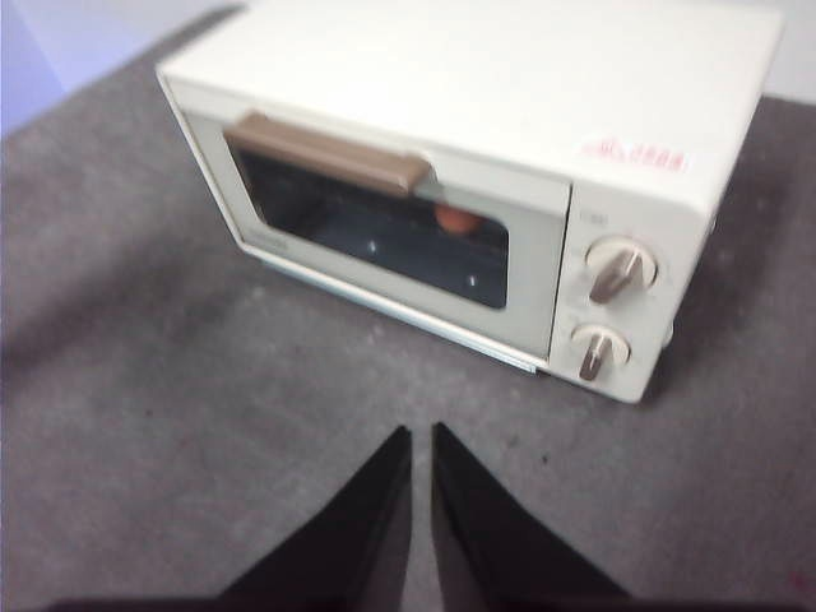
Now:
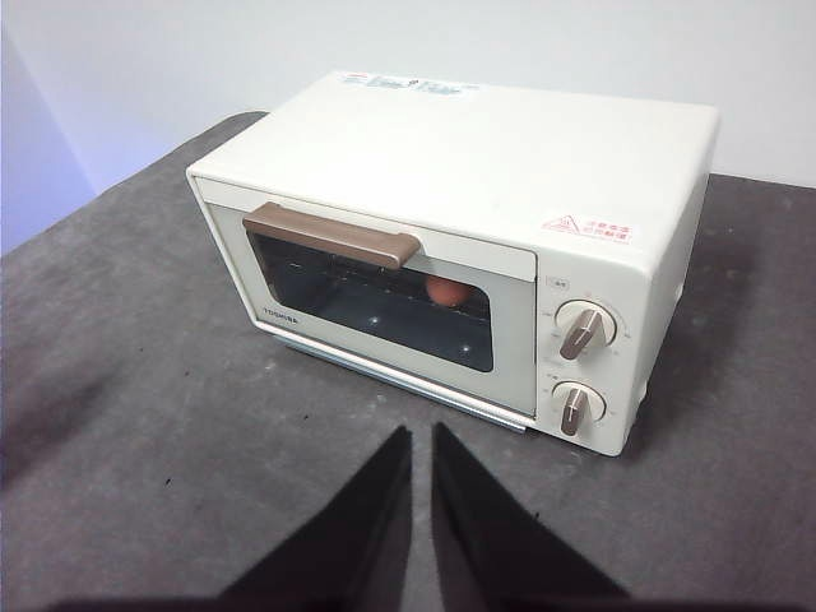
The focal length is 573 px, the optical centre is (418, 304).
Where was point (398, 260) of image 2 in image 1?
[406, 188]
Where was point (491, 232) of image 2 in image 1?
[518, 152]
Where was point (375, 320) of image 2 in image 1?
[373, 248]
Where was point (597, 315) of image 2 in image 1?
[637, 257]
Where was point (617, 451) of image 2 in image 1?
[637, 399]
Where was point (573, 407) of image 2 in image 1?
[595, 355]
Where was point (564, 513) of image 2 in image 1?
[573, 460]
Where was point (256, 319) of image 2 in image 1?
[241, 241]
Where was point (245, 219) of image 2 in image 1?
[227, 133]
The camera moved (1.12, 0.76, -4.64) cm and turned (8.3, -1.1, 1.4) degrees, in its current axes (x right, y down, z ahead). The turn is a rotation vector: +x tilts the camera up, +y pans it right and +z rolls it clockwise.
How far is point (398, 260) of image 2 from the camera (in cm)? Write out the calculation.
Match in image 1: (406, 188)
Lens distortion: small
With the camera's turn undone = (406, 188) rotated by (-8.3, 1.1, -1.4) degrees = (415, 273)
Parallax in x = 415 - 398 = 17 px
Pixels from centre = 415 - 418 = -3 px
Depth = (focal length * move right - pixels from centre * move ahead) / parallax = (573 * 1.12 - (-3) * (-4.64)) / 17 = (641.76 - 13.92) / 17 = 627.84 / 17 = 36.9 cm
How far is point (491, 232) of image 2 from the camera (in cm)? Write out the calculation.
Match in image 1: (518, 152)
Lens distortion: small
With the camera's turn undone = (518, 152) rotated by (-8.3, 1.1, -1.4) degrees = (524, 235)
Parallax in x = 524 - 491 = 33 px
Pixels from centre = 524 - 418 = 106 px
Depth = (focal length * move right - pixels from centre * move ahead) / parallax = (573 * 1.12 - 106 * (-4.64)) / 33 = (641.76 - (-491.84)) / 33 = 1133.6 / 33 = 34.4 cm
